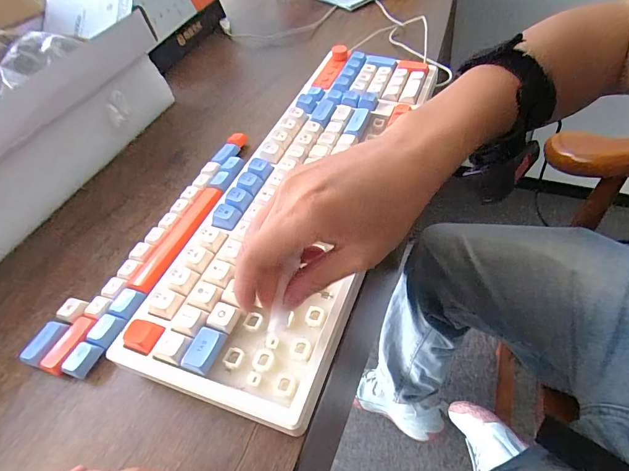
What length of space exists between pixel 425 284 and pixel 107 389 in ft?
1.538

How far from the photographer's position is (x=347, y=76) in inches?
16.06

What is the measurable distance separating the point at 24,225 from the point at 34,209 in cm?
1.7

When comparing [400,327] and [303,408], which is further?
[400,327]

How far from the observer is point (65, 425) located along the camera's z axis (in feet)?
0.854

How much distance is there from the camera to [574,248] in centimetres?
43.5

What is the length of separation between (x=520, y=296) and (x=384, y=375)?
43.1cm

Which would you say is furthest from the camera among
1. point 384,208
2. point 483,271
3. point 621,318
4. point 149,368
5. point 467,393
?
point 467,393

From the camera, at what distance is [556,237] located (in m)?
0.460

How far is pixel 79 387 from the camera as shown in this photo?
273mm

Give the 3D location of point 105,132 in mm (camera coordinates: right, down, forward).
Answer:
(-224, -112, 424)

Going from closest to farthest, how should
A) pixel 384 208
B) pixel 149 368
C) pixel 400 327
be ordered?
pixel 384 208 < pixel 149 368 < pixel 400 327

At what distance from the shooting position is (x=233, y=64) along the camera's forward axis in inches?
21.73

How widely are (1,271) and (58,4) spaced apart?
0.332 meters

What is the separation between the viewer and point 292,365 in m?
0.237

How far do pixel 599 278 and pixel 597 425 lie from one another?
16.2cm

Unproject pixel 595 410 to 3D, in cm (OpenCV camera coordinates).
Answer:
(28.0, 17.5, 33.2)

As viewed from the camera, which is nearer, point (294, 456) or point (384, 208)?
point (384, 208)

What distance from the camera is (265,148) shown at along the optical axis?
0.341 m

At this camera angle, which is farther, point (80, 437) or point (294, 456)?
point (80, 437)

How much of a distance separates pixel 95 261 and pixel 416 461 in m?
0.816

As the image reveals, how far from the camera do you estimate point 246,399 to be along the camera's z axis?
22.1 centimetres

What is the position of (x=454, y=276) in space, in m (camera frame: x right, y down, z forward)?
(0.221, 0.064, 0.550)
